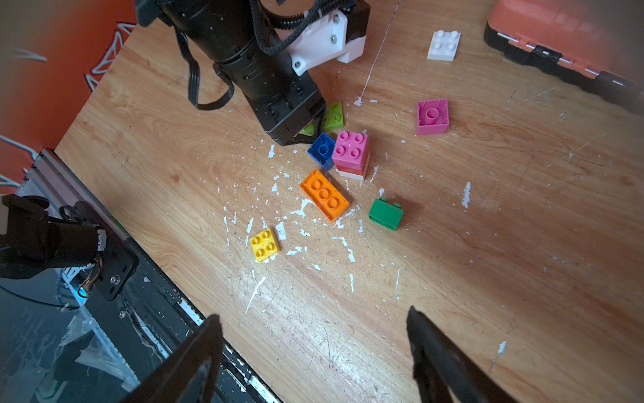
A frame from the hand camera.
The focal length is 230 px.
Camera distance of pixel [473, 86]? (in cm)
27.6 centimeters
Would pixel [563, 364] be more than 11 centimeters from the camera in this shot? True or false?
True
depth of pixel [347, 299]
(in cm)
26.1 centimeters
